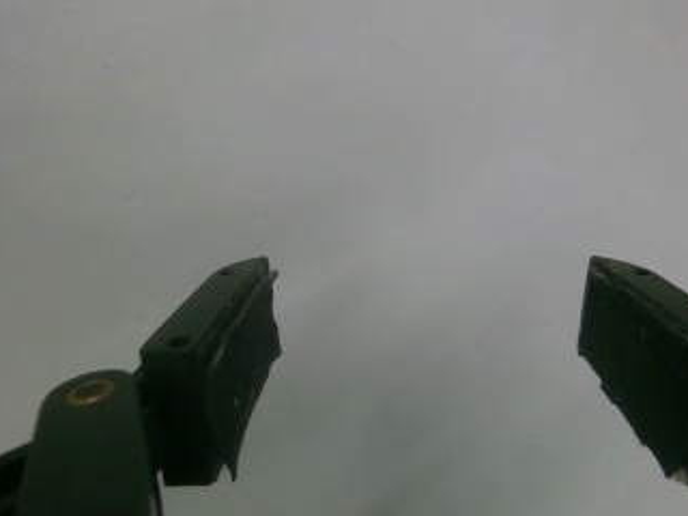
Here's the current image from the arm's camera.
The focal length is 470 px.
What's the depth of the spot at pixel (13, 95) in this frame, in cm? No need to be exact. 14 cm
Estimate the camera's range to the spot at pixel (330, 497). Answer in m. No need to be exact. 0.15 m
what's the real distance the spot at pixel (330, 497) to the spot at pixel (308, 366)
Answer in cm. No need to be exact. 4 cm
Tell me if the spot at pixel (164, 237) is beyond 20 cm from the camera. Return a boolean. false
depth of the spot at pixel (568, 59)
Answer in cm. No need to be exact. 19 cm
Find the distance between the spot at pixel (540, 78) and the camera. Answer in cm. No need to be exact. 19 cm
